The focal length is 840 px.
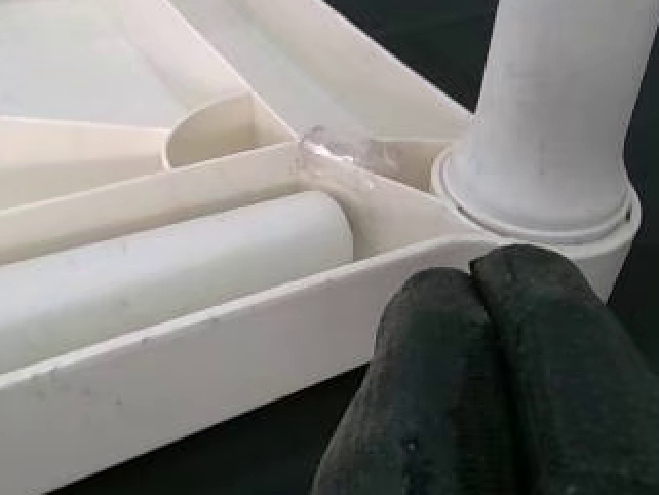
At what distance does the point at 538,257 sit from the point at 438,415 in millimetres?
29

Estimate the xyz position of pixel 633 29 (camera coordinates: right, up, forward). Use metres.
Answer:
(0.069, 0.049, 0.182)

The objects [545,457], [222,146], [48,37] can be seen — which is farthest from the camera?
[48,37]

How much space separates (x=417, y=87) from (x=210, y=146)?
7.1cm

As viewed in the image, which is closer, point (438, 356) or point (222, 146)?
point (438, 356)

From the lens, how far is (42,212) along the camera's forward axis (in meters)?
0.207

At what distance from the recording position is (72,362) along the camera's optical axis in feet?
0.553

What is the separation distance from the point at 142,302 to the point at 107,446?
32 mm

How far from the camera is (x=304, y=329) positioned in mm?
196

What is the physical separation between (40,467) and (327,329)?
66 mm

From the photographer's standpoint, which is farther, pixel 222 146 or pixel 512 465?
pixel 222 146

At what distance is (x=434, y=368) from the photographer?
71 mm

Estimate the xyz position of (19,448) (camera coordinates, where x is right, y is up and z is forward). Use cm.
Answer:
(-6.0, -4.0, 17.6)

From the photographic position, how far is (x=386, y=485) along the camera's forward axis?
62 millimetres

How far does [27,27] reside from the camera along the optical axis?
35.5cm

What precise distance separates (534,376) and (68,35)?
0.324 meters

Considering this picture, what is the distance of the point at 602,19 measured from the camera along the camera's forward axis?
0.179 meters

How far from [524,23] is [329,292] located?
0.248 feet

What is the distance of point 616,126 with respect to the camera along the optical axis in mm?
199

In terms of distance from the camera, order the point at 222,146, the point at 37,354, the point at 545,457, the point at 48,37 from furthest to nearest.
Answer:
the point at 48,37
the point at 222,146
the point at 37,354
the point at 545,457

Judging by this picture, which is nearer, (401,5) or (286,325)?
(286,325)

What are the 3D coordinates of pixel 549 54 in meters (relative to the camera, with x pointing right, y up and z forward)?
(0.050, 0.044, 0.187)

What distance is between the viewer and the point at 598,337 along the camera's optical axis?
0.071 metres
